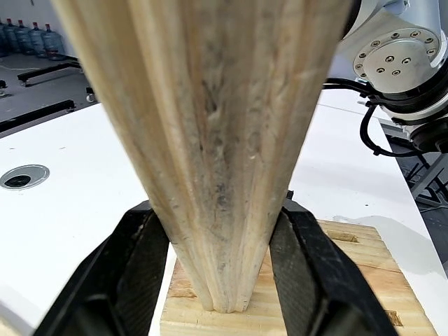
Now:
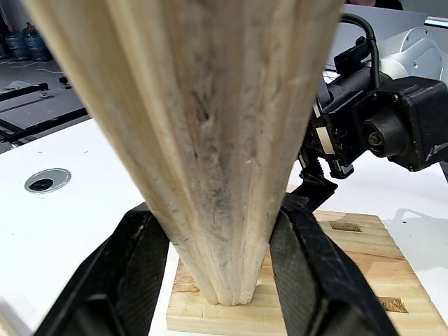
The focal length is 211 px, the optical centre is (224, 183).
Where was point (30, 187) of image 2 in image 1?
[6, 183]
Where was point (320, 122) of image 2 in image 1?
hidden
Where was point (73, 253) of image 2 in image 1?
[61, 247]
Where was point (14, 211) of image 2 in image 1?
out of view
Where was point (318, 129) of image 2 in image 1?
hidden
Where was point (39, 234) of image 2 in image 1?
[21, 230]
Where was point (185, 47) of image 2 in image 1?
moved
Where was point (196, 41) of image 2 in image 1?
moved
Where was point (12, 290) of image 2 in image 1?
out of view
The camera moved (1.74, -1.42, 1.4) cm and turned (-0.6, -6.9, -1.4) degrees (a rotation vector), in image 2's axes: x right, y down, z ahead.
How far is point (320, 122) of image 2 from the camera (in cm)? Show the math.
Same point in image 1: hidden, so can't triangulate
Depth ~ 15.0 cm
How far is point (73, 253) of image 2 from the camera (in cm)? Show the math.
Same point in image 1: (61, 247)
Lens distortion: small
Corrected for the turn = (61, 247) rotated by (0.6, 6.9, 1.4) degrees = (97, 236)
Disparity in x = 97 - 73 = 24 px
Pixels from centre = 97 - 224 = -127 px
Depth = (focal length * move right - pixels from centre * move ahead) / disparity = (211 * 1.74 - (-127) * 1.4) / 24 = (367.14 - (-177.8)) / 24 = 544.94 / 24 = 22.7 cm
